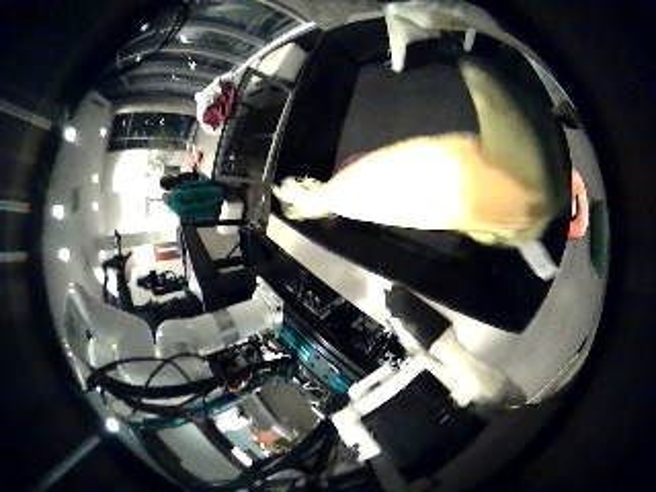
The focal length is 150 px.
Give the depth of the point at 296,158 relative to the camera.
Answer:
I'd estimate 24.8 centimeters.
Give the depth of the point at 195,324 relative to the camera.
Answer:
I'd estimate 26.4 centimeters.
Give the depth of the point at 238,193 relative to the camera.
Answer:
I'd estimate 193.0 centimeters.
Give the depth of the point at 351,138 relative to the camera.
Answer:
I'd estimate 28.0 centimeters.
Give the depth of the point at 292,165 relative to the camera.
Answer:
I'd estimate 24.8 centimeters.
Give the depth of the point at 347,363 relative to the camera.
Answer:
I'd estimate 29.3 centimeters.
